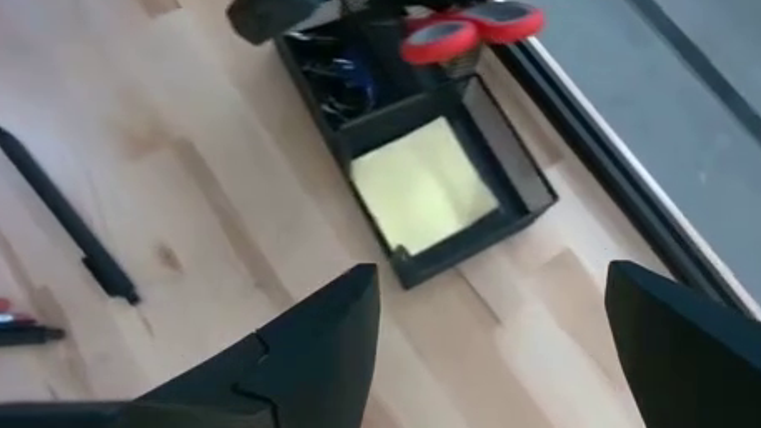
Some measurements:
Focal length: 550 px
Which border of the frame, left or right, lies furthest from the scissors? Format: JSON
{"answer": "left"}

Suppose a half-photo thumbnail must include the scissors. Which half, right or left, should it show? Format: JSON
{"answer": "right"}

